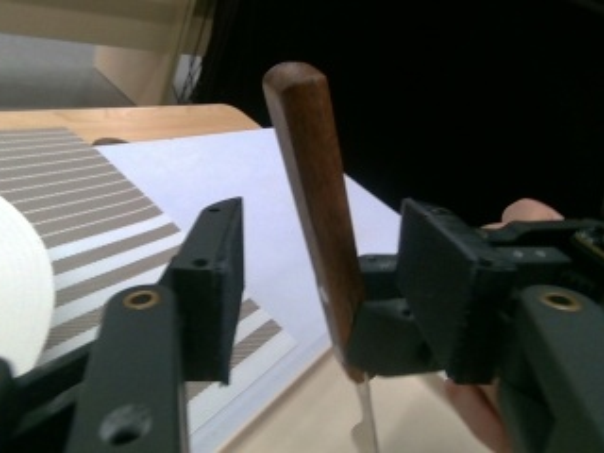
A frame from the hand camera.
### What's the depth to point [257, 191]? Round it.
Around 43 centimetres.

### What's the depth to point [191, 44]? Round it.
Around 181 centimetres.

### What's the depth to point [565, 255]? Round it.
Around 15 centimetres.

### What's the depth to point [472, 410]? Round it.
Around 19 centimetres.

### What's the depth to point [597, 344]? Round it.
Around 6 centimetres.

